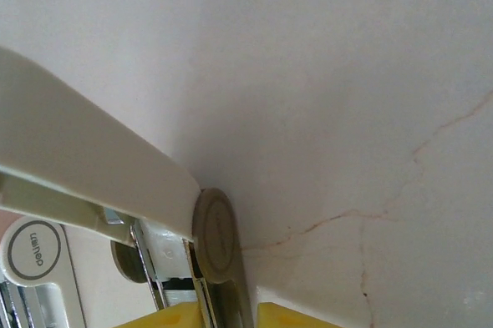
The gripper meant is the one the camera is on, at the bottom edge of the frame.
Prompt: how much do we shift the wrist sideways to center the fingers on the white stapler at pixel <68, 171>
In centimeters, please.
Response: 2.3 left

